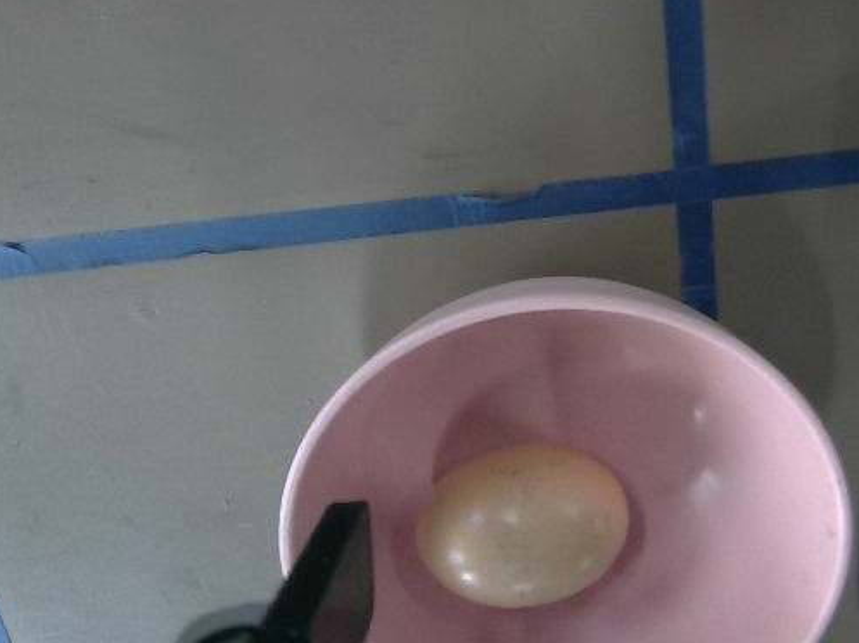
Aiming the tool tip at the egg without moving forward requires 18 mm left and 25 mm down.
